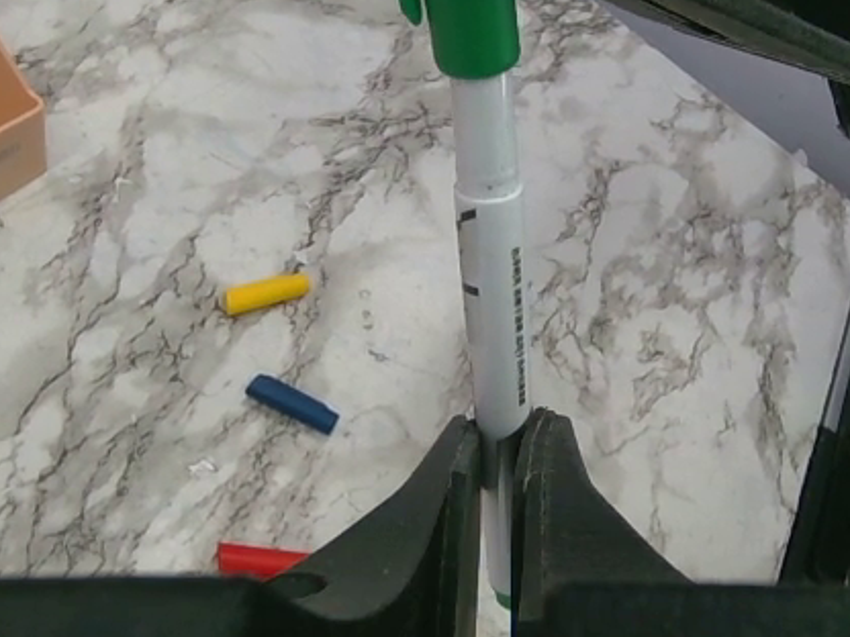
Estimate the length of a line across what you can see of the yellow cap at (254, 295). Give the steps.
True size ≈ 4.3 cm
Edges: (222, 304), (309, 282)
Apparent size = √((309 - 222)² + (304 - 282)²) = 90 px
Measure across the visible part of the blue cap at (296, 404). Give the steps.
True size ≈ 4.2 cm
Edges: (249, 381), (335, 424)
Apparent size = √((335 - 249)² + (424 - 381)²) = 96 px
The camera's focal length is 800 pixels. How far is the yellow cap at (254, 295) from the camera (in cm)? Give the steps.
Distance from the camera = focal length · true size / apparent size = 800 · 4.3 / 90 = 38.2 cm
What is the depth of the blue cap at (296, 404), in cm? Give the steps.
Distance from the camera = focal length · true size / apparent size = 800 · 4.2 / 96 = 35.0 cm
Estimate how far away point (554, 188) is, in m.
0.519
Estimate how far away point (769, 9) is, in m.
0.115
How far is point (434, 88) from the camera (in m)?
0.515
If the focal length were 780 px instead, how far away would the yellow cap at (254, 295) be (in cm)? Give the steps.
Distance from the camera = focal length · true size / apparent size = 780 · 4.3 / 90 = 37.3 cm
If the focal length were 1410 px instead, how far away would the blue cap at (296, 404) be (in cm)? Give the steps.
Distance from the camera = focal length · true size / apparent size = 1410 · 4.2 / 96 = 61.7 cm
